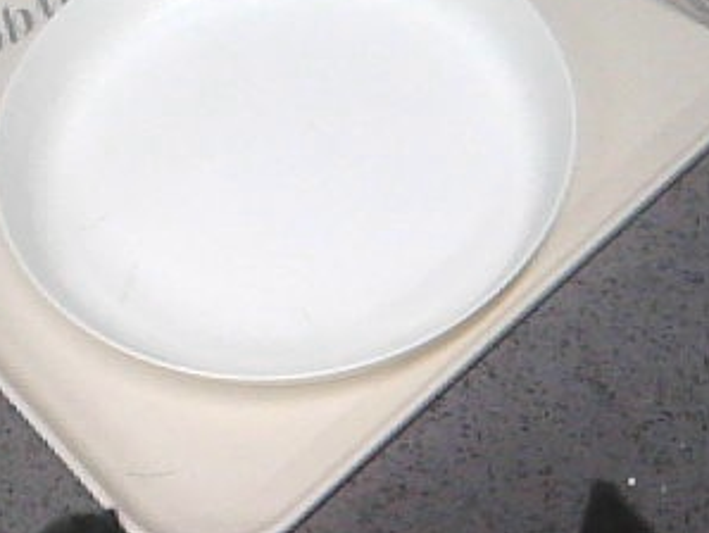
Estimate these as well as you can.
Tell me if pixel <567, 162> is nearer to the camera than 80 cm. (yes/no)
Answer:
Yes.
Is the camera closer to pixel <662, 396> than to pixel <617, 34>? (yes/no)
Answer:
Yes.
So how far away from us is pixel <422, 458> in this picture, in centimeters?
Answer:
33 cm.
